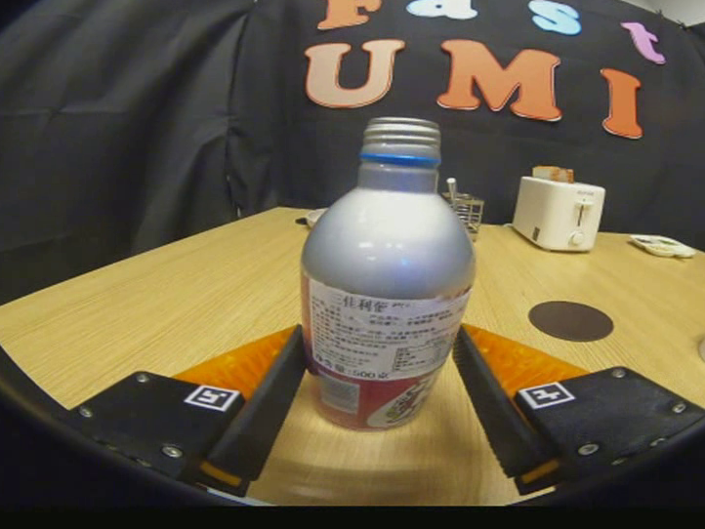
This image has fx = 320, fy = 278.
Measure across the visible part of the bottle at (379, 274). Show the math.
Actual size ~ 6.9 cm
Edges: (301, 274), (474, 274)
Size in pixels = 474 - 301 = 173 px
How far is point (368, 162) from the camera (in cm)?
12.4
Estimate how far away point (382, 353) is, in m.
0.119
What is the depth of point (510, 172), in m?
0.849
